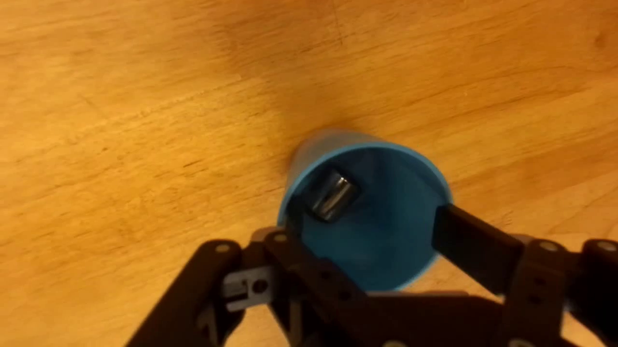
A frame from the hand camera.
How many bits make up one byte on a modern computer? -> Eight bits
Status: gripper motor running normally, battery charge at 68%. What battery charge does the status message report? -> 68%
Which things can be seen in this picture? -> A blue cup-like container, a small shiny dark object, a wooden surface and a dark gripper.
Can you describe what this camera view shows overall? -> A blue cup-like container is seen from above on a light wooden surface, with a small shiny dark object inside it. The dark jaws of a gripper reach in from the bottom of the view, on either side of the container.
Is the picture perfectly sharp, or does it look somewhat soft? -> It looks somewhat soft, with fine details slightly blurred.
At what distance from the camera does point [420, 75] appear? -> Roughly 22.6 centimetres
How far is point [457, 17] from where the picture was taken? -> Roughly 21.9 centimetres
